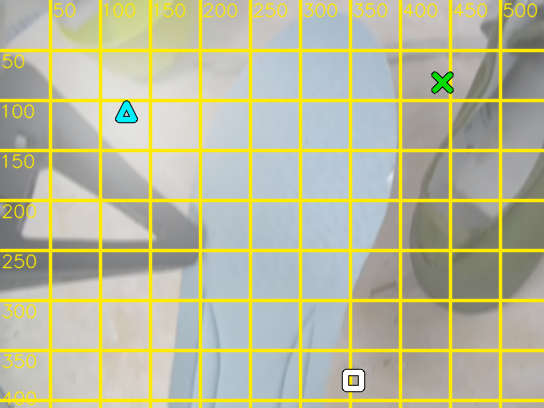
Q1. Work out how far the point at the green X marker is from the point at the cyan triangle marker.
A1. 25.2 cm.

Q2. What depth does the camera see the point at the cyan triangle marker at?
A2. 40.9 cm.

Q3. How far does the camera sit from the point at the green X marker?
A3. 32.0 cm.

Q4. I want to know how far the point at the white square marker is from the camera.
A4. 24.5 cm.

